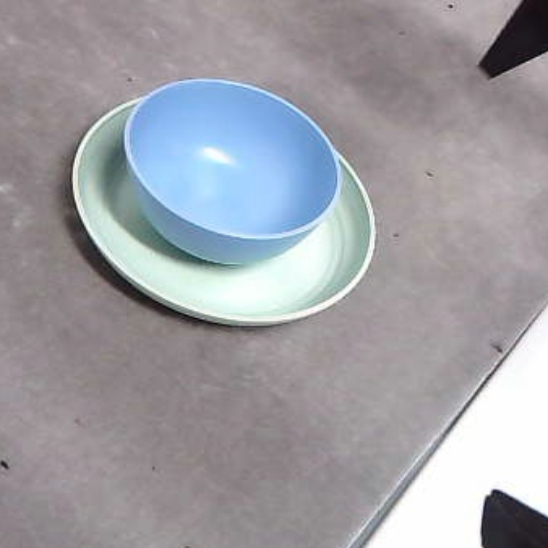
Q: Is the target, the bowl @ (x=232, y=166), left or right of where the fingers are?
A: right
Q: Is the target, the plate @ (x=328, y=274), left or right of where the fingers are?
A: right
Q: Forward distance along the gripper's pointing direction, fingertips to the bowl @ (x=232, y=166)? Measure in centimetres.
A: 42.1
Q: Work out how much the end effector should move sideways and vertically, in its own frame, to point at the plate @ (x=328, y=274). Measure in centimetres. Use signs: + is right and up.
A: 7.2, -5.9
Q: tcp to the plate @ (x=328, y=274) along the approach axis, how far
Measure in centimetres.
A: 36.2
